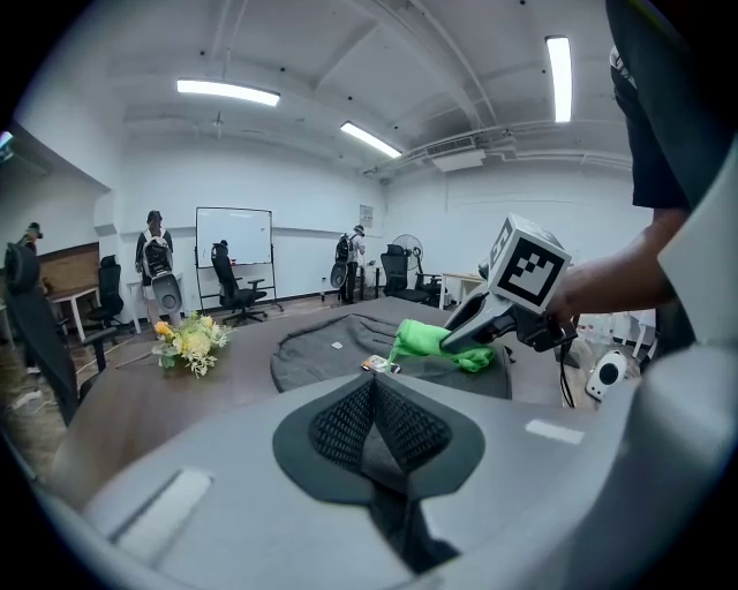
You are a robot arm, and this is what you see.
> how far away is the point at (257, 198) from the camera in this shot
2.49 meters
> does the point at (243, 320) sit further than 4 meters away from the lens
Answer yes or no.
No
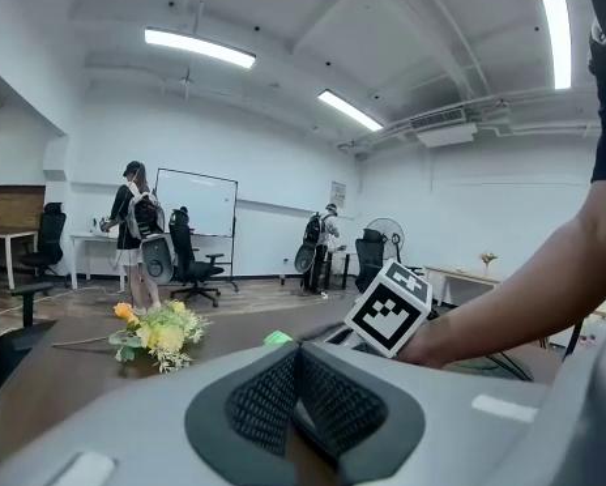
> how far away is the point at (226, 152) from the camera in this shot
2.94 meters
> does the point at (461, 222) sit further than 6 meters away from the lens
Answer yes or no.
No
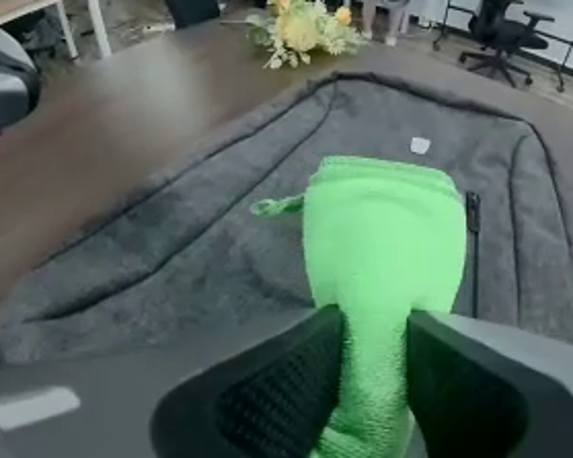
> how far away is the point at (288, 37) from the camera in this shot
0.48 meters
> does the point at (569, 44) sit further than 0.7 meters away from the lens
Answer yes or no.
Yes
